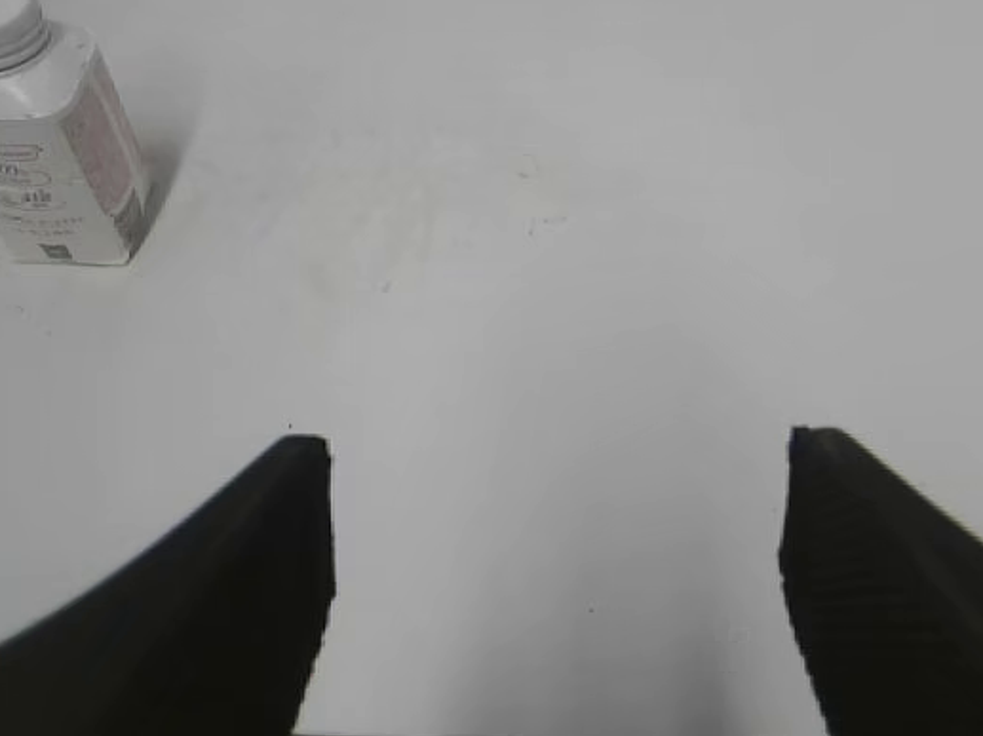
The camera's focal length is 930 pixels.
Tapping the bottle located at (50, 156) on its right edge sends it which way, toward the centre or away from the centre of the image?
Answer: away from the centre
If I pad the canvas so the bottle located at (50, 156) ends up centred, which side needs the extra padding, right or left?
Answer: left
